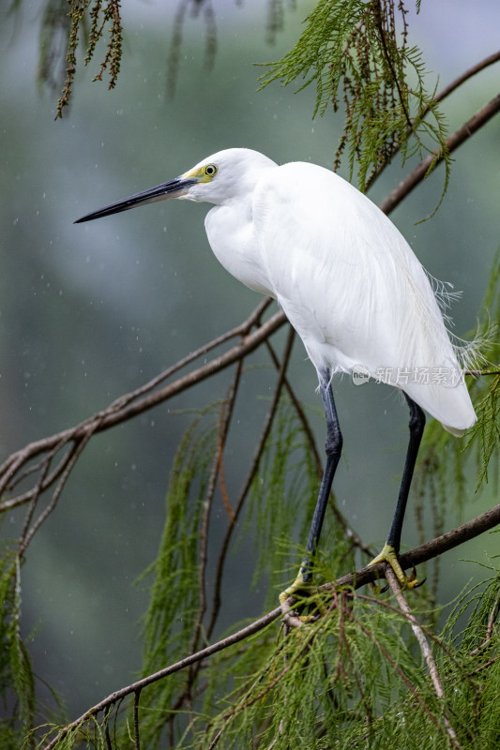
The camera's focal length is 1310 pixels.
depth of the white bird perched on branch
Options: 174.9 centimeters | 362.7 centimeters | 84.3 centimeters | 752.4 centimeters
84.3 centimeters
